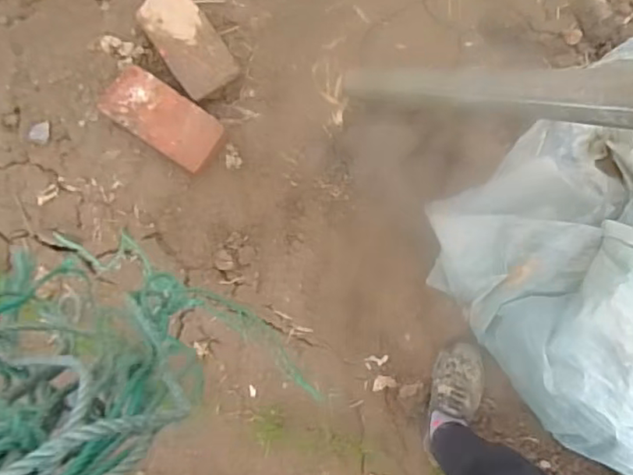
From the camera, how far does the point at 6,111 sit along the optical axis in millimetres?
1195

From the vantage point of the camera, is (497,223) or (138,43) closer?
(497,223)

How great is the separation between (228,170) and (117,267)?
28.5 cm

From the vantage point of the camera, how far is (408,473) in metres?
1.113

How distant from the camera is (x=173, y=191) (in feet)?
3.765

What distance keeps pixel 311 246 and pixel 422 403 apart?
0.365 m

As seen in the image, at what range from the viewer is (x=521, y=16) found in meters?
1.156

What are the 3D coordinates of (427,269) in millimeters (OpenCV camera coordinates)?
(214, 61, 1106)

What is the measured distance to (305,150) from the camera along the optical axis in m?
1.182

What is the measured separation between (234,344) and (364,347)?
9.94 inches

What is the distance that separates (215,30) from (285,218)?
394 millimetres

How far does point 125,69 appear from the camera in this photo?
3.690ft

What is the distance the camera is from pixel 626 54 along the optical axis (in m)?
1.032

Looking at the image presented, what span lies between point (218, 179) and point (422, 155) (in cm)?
39.6

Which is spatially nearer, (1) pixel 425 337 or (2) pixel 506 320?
(2) pixel 506 320

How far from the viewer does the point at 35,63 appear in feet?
3.849

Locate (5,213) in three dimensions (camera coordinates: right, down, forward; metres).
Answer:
(-0.592, -0.048, 1.214)

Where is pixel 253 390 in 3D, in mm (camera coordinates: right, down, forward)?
(-118, 296, 1169)

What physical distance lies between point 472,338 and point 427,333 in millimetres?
85

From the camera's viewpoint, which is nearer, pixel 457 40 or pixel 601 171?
pixel 601 171

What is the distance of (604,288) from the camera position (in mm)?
851
